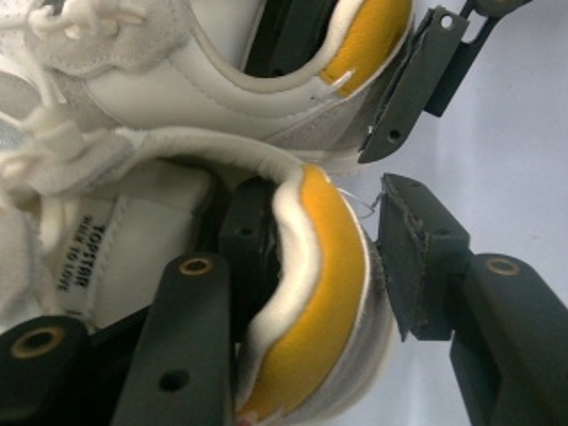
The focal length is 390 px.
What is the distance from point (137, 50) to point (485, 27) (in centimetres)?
8.3

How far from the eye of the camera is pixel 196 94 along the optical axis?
98 mm

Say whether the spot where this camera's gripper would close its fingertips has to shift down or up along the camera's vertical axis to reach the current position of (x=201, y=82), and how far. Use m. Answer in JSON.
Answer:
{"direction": "up", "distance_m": 0.028}

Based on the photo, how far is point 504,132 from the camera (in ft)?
0.522

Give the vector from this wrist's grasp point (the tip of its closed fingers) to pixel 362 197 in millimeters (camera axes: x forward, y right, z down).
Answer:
(51, 23, -2)

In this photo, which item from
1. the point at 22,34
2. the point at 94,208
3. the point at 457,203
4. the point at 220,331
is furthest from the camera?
the point at 457,203

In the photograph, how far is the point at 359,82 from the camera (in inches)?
3.73

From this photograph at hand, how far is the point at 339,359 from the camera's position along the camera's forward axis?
0.065 m

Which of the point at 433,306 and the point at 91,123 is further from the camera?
the point at 91,123

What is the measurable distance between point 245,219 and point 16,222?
1.69 inches

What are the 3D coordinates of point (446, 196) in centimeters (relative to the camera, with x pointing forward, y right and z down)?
(15.3, 6.6, -0.7)

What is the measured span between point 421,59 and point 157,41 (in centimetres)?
6.2

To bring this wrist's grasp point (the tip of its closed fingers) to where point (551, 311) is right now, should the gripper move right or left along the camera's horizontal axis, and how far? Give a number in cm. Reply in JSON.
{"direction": "right", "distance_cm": 3.0}

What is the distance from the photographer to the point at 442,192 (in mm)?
154

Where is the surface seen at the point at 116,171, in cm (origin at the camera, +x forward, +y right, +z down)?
(7.9, -3.4, -0.8)

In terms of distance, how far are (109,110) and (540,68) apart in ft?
0.585

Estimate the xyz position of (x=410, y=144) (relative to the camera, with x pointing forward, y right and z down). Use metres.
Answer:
(0.163, 0.055, -0.029)

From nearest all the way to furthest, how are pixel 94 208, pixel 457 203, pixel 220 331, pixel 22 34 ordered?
1. pixel 220 331
2. pixel 94 208
3. pixel 22 34
4. pixel 457 203

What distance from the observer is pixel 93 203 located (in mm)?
82

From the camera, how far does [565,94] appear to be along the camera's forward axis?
0.528 ft

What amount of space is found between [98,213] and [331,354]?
5.6 cm

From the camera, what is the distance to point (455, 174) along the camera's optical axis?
15.6cm

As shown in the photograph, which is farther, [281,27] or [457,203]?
[457,203]

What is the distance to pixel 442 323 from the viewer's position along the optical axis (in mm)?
75

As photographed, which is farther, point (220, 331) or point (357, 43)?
point (357, 43)

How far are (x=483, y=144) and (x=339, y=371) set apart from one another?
131mm

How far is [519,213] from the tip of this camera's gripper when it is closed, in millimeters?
91
